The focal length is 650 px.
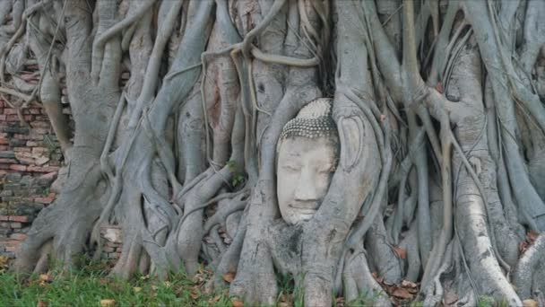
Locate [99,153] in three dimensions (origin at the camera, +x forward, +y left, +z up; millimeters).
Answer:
(5203, 1380, 4)

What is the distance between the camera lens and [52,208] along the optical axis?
4.99m

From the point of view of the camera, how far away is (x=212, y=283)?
4.28m

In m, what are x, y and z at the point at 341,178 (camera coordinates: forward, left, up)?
(4.02, -0.42, -0.15)

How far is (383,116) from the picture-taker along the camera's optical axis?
430cm

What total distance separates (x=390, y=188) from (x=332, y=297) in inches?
36.9

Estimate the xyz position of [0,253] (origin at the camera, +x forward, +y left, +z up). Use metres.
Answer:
(5.26, 2.19, -0.80)

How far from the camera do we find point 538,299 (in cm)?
385

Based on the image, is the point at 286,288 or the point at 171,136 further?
the point at 171,136

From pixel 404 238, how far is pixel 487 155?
2.46 ft

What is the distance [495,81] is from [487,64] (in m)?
0.12

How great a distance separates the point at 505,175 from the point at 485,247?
1.88ft

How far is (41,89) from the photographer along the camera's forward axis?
17.8ft

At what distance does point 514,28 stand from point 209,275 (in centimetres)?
267

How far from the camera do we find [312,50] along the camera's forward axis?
15.1 feet

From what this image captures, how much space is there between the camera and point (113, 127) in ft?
16.9

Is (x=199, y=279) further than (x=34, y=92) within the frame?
No

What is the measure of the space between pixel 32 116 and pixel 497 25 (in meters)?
3.86

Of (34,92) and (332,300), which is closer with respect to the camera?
(332,300)

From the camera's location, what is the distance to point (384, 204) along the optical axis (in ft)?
14.3

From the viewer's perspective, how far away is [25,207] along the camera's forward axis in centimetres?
532
